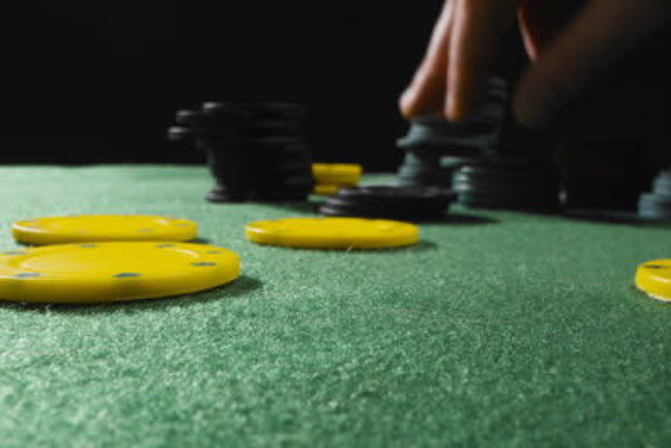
the pile of casino chip near (251,148) real width: 48 mm
the yellow poker chip near (102,229) distance from the pile of casino chip near (251,148): 111 mm
the yellow poker chip near (102,229) end-to-end length: 40 mm
the pile of casino chip near (251,148) distance to camera: 321 mm
